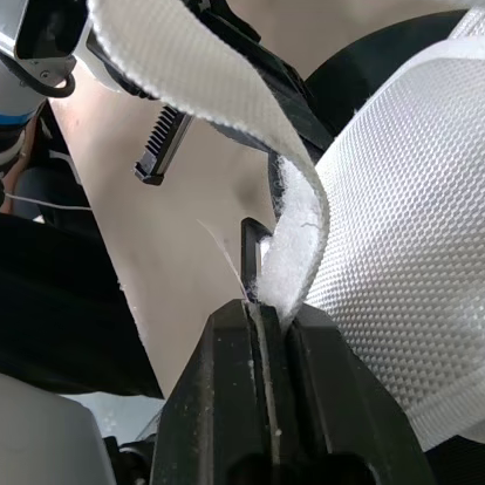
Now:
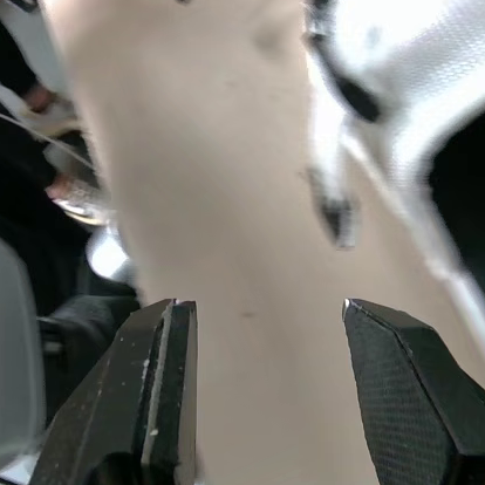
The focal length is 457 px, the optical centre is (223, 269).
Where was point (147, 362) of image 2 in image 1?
on the gripper
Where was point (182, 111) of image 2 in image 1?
[189, 272]
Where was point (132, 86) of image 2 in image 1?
[146, 242]
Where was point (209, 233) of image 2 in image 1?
hidden
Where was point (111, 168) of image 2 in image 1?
[144, 329]
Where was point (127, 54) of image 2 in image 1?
[136, 207]
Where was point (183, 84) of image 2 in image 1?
[186, 241]
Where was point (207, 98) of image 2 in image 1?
[208, 258]
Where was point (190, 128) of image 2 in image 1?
[199, 290]
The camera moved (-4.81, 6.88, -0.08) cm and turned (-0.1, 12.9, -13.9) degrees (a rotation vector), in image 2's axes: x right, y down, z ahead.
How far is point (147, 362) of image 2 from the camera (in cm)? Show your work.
Match in image 1: it moves with the camera, so can't triangulate
Depth: about 6.8 cm
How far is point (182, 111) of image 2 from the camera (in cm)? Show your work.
Match in image 1: (189, 272)
Lens distortion: small
Corrected for the turn = (189, 272) rotated by (0.1, -12.9, 13.9) degrees = (83, 250)
Shift in y = 250 - 111 = 139 px
Pixels from centre = 250 - 269 = -19 px
Depth = (focal length * move down - pixels from centre * move ahead) / shift = (457 * 6.88 - (-19) * (-0.08)) / 139 = (3144.16 - 1.52) / 139 = 3142.64 / 139 = 22.6 cm
